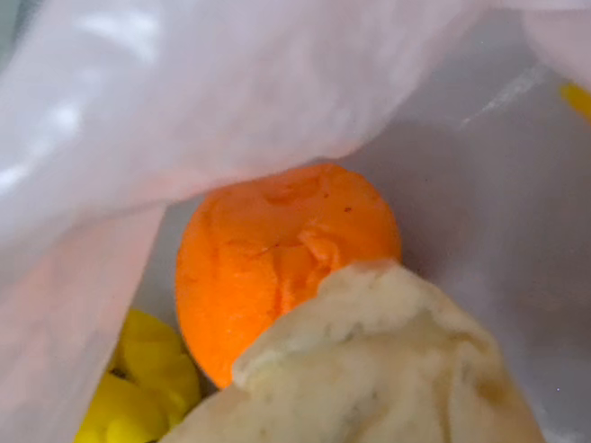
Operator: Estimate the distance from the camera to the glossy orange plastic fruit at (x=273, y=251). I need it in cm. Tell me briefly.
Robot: Maybe 15.1 centimeters.
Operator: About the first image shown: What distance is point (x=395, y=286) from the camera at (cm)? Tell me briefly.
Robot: It's roughly 8.9 centimeters from the lens.
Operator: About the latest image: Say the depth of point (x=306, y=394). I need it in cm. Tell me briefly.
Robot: Roughly 7.9 centimeters from the viewpoint.
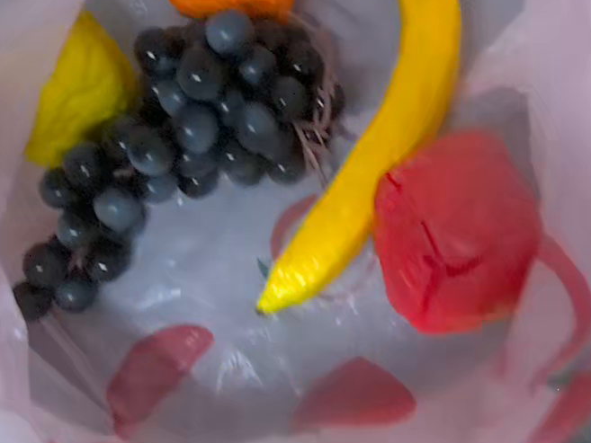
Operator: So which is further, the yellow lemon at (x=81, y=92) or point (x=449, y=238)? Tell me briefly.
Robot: The yellow lemon at (x=81, y=92) is more distant.
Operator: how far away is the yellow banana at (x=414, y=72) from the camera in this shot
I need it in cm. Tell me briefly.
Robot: Close to 25.7 centimeters.
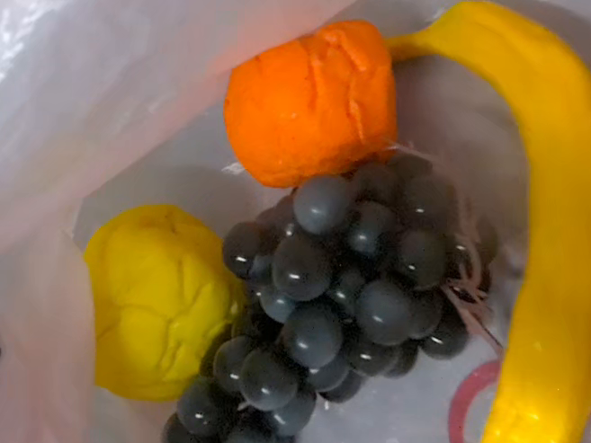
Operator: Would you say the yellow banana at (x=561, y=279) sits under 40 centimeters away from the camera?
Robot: Yep
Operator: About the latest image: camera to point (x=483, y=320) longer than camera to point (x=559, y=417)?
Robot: Yep
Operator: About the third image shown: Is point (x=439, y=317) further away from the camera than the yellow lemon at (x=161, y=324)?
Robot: Nope
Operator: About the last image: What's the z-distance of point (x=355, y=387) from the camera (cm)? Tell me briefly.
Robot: It's 22.2 centimeters away.
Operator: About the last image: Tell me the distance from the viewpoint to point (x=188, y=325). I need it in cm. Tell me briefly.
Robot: Roughly 22.5 centimeters from the viewpoint.
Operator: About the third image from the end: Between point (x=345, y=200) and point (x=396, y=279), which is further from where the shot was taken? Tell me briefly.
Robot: Point (x=345, y=200), by depth.
